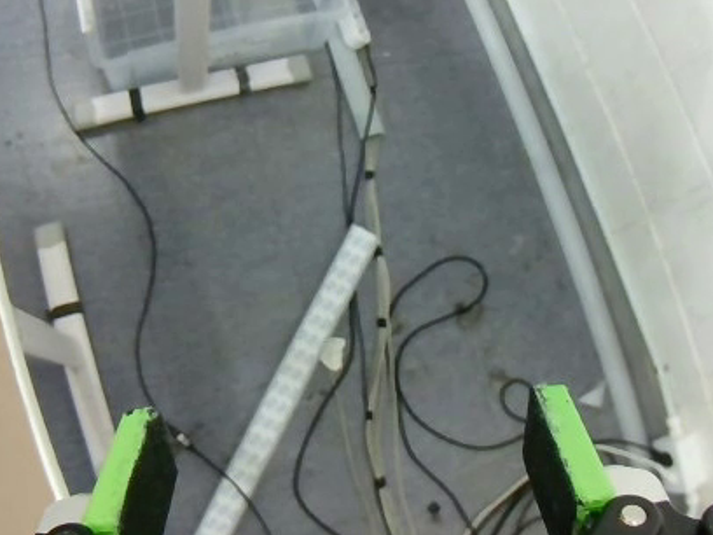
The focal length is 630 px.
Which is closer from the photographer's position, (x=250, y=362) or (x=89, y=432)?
(x=89, y=432)

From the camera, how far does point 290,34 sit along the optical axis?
48.98 inches

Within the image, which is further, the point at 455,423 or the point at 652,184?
the point at 455,423

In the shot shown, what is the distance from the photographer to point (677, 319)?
116.1 cm

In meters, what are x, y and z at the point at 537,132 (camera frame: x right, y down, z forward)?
(0.411, -0.308, 1.389)

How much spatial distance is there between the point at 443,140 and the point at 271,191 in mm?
391

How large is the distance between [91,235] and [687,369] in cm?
121.3

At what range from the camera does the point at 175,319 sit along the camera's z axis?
46.15 inches

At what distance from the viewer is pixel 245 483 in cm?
112.1

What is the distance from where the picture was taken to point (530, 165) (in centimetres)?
139.2

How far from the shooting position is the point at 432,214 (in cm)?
131.7

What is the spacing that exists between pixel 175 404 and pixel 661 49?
3.617ft

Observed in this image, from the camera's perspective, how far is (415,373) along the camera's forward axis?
4.068ft

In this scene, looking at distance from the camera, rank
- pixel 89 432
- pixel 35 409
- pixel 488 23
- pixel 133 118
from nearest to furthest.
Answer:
pixel 35 409
pixel 89 432
pixel 133 118
pixel 488 23

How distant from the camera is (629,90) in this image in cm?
112.2

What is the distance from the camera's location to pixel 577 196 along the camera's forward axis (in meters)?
1.351

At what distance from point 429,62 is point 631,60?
1.565 feet

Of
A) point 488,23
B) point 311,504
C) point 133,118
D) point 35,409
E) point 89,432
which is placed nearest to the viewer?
point 35,409

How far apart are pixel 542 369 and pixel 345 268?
470 millimetres

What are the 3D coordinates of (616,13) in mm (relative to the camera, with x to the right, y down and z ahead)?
(496, -487, 1085)

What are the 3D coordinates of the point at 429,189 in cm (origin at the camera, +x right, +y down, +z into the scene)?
(15.2, -16.3, 132.8)

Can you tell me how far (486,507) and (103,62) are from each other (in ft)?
3.785

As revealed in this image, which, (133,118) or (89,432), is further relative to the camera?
(133,118)
